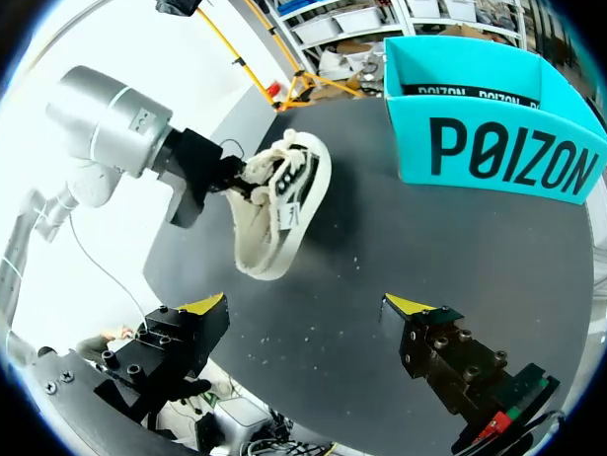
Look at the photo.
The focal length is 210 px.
From the camera, how far is the table at (364, 259) (centimeters)? Use a full sentence.
The image puts the table at (364, 259) at a depth of 27.8 centimetres.
Point (236, 85) and point (366, 332): which one is nearer to the camera? Use a full sentence.
In the depth comparison of point (236, 85) and point (366, 332), the closer one is point (366, 332).
camera to point (368, 232) distance pls
In centimeters, please. Use a full sentence.
The range from the camera to point (368, 232) is 29.3 centimetres.
I'd like to know the distance between point (372, 163) and the table at (364, 259). In centimeters, please. Use a full sentence.
Point (372, 163) and the table at (364, 259) are 17.6 centimetres apart.
Tell me the distance between the camera and point (146, 195). In centimeters, please. Use a full sentence.
Along the camera's viewing axis, point (146, 195) is 115.1 centimetres out.
How much distance separates the camera from point (193, 134) (centimeters)? Use a full sentence.
From the lens, point (193, 134) is about 20.7 centimetres away.
What depth does the camera see point (223, 127) at (centimeters)? Use a full sentence.
Point (223, 127) appears at a camera distance of 44.0 centimetres.
